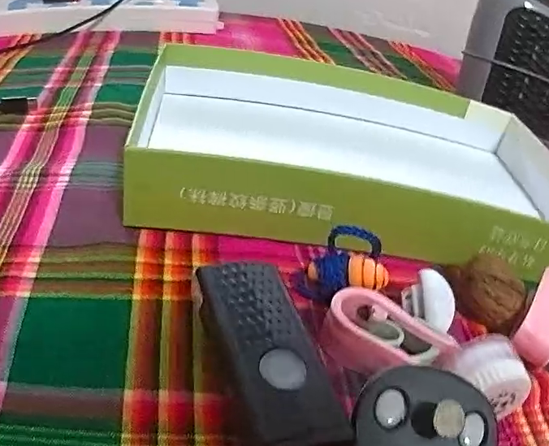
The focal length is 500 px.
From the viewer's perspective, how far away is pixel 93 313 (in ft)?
0.506

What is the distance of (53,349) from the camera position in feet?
0.457

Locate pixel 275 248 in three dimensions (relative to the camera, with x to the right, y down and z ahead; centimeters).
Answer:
(0.0, 1.0, 19.7)

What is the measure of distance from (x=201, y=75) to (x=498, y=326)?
0.714 feet

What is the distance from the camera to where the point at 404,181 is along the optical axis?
269mm

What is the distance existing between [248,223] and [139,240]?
0.138ft

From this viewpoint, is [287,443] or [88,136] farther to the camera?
[88,136]

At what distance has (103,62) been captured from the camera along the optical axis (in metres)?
0.350

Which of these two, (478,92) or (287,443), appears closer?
(287,443)

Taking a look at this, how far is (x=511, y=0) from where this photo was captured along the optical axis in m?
0.320

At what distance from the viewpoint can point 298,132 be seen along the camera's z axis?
0.944ft

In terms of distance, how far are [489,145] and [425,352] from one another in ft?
0.763

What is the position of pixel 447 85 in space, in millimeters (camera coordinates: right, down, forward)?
(178, -149, 485)

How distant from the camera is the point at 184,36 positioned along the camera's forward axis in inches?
17.02

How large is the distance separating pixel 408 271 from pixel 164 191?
0.103 meters

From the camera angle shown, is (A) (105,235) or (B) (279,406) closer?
(B) (279,406)

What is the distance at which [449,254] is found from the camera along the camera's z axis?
0.208m

